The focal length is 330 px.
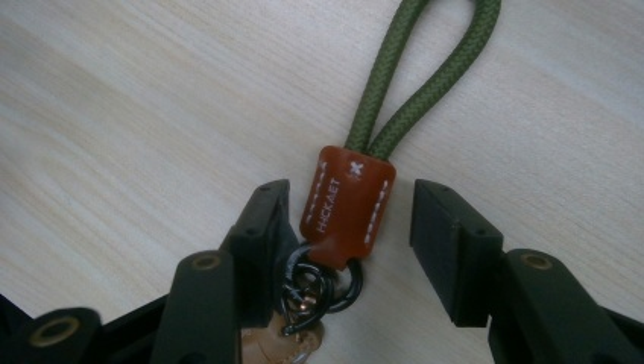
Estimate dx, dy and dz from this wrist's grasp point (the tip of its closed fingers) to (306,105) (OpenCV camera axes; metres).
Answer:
(-0.014, -0.034, 0.005)

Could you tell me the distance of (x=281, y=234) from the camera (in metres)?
0.093

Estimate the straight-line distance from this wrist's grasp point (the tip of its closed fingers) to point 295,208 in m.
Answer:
0.021

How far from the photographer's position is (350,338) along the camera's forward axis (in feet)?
0.404

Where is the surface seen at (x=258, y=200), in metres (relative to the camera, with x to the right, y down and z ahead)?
(-0.016, 0.005, 0.085)

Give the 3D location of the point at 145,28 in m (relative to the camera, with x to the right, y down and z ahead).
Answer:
(-0.067, -0.059, 0.125)

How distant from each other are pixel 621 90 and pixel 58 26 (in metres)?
0.202

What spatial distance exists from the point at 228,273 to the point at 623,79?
4.95 inches

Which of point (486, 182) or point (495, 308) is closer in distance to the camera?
point (495, 308)

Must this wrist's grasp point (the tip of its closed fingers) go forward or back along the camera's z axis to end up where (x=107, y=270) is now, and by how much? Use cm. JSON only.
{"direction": "forward", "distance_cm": 2.6}

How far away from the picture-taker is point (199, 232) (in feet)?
0.425

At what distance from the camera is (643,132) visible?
0.330ft

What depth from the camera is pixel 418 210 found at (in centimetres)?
9.1

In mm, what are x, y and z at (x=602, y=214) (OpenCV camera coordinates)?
(90, 11, 105)

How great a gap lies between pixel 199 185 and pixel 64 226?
66 mm

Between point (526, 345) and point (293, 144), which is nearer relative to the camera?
point (526, 345)

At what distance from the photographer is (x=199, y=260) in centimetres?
6.7

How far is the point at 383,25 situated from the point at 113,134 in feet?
0.367

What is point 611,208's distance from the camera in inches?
4.10

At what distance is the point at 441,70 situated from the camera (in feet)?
0.342

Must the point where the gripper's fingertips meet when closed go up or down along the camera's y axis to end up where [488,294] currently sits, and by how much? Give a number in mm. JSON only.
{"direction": "down", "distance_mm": 18}

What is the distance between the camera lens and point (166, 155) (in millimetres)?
129

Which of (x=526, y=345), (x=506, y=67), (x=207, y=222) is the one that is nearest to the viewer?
(x=526, y=345)

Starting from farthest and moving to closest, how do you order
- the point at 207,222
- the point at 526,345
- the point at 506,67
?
the point at 207,222, the point at 506,67, the point at 526,345

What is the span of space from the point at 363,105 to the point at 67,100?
0.395 feet

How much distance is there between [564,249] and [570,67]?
0.191 feet
